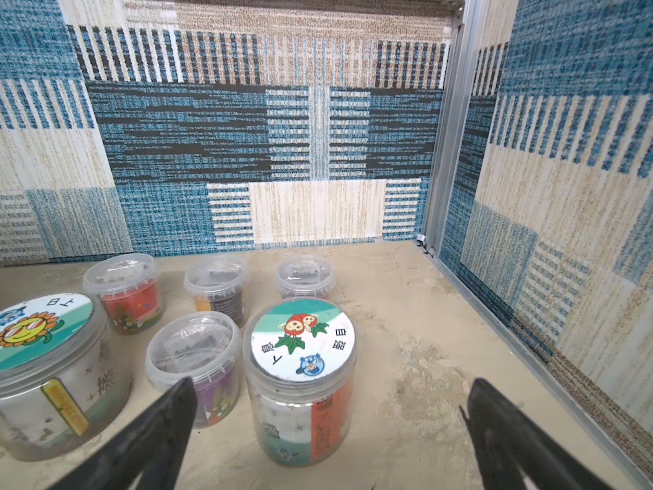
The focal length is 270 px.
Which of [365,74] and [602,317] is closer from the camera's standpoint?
[602,317]

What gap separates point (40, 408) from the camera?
0.195 metres

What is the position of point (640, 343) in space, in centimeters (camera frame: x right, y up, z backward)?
(28.5, -8.3, -24.2)

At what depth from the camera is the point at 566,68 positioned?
0.937 feet

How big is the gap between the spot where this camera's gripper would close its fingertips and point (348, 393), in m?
0.124

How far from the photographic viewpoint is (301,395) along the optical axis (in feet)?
0.601

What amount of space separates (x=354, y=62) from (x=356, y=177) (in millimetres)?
175

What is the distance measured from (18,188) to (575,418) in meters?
0.772

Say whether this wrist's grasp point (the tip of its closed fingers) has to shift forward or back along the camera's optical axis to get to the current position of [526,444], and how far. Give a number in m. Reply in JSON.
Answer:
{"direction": "back", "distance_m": 0.028}

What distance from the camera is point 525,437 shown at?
0.069 metres

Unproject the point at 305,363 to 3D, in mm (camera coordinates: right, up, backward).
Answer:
(-14, -76, -192)

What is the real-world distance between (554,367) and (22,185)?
0.798 metres

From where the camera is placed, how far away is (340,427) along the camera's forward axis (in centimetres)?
21.2

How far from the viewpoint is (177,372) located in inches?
8.13

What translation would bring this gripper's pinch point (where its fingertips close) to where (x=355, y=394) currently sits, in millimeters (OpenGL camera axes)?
(25, -82, -165)

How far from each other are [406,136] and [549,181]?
0.246 m

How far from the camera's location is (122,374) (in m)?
0.251

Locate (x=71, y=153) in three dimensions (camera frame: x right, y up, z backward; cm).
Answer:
(-39.6, 13.3, -43.8)

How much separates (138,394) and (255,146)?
0.359 metres

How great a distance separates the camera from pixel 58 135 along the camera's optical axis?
425 mm

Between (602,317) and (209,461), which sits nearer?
(209,461)

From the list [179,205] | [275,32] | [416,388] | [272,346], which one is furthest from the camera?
[179,205]

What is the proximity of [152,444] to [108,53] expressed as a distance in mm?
509

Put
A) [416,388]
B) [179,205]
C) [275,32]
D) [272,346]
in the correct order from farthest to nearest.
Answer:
1. [179,205]
2. [275,32]
3. [416,388]
4. [272,346]

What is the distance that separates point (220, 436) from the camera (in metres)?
0.228

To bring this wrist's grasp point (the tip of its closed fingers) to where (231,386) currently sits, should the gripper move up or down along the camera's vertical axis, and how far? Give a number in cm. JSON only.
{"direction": "down", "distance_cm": 6.1}
